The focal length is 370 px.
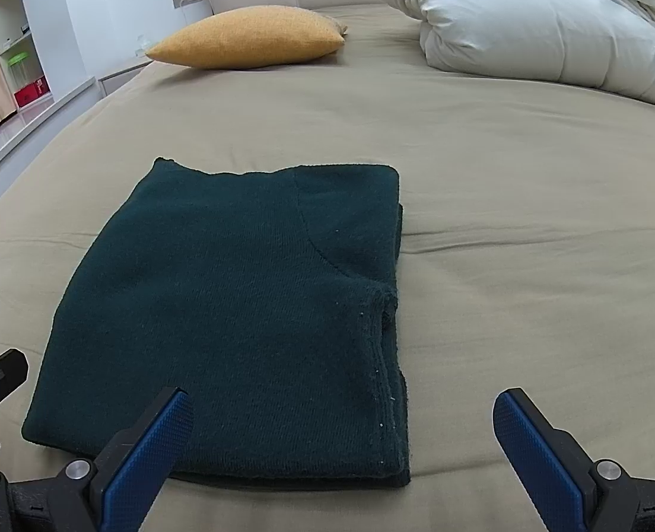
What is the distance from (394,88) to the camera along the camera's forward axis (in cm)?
51.5

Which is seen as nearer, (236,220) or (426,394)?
(426,394)

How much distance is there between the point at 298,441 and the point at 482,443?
0.094 metres

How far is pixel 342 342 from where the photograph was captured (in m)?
0.168

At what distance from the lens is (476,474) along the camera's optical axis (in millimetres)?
146

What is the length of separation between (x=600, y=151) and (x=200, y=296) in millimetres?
489

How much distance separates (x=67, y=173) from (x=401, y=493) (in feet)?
2.019

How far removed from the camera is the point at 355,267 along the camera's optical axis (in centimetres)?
20.0

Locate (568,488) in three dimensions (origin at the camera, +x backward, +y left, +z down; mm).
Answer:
(-58, -55, 50)

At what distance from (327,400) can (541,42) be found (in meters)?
0.624

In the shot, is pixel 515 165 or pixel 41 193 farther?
pixel 41 193

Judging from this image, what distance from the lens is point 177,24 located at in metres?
1.716

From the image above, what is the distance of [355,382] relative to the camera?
15.4cm

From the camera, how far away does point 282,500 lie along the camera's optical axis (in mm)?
148

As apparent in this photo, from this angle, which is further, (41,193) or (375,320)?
(41,193)

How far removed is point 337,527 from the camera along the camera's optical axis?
137mm

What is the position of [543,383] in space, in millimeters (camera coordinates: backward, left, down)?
(-175, -124, 66)

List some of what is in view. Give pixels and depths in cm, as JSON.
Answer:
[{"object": "beige bed", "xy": [559, 273], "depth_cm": 22.9}]
